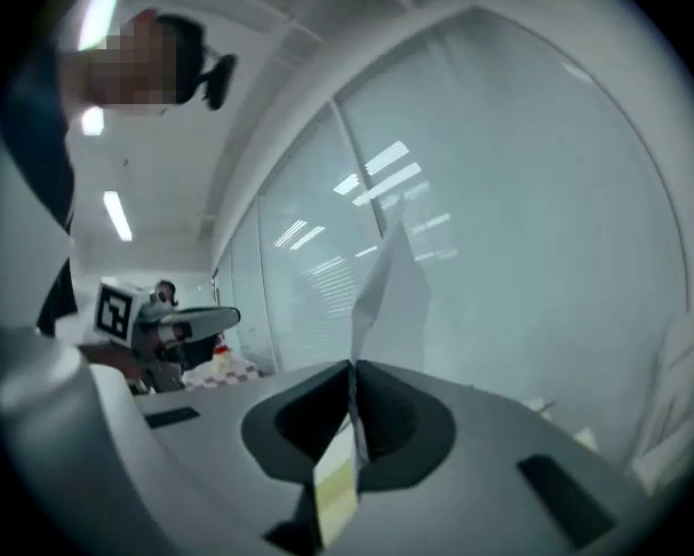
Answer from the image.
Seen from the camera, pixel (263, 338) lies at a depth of 1.386 m.
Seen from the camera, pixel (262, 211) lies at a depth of 1.367 m.
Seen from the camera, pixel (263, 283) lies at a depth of 1.331 m.
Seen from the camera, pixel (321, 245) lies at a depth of 0.867 m.
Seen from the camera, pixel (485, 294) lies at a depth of 0.423 m.
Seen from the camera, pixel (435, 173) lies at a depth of 0.498 m.
